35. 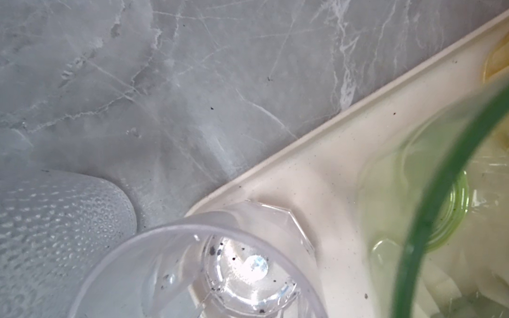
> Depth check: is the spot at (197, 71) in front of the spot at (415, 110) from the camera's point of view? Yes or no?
no
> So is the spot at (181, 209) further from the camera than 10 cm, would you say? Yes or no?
yes
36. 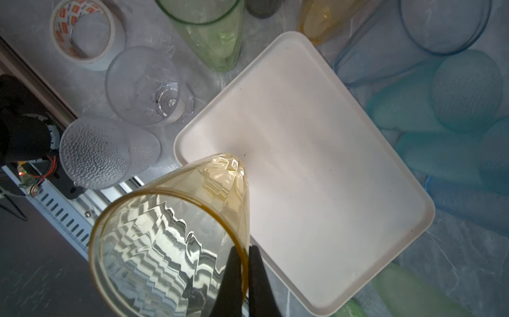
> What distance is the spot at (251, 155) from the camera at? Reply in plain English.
The camera is separated from the spot at (251, 155) by 29.4 cm.
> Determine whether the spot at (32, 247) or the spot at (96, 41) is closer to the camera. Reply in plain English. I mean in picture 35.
Between the spot at (96, 41) and the spot at (32, 247), the nearer to the camera turns out to be the spot at (32, 247).
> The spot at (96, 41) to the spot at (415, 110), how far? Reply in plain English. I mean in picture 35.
The direct distance between the spot at (96, 41) and the spot at (415, 110) works out to 18.3 cm.
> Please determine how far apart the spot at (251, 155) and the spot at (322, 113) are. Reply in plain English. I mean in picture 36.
distance from the spot at (251, 155) to the spot at (322, 113) is roughly 13.2 cm
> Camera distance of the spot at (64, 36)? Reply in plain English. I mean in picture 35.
The z-distance from the camera to the spot at (64, 36) is 21.0 cm.
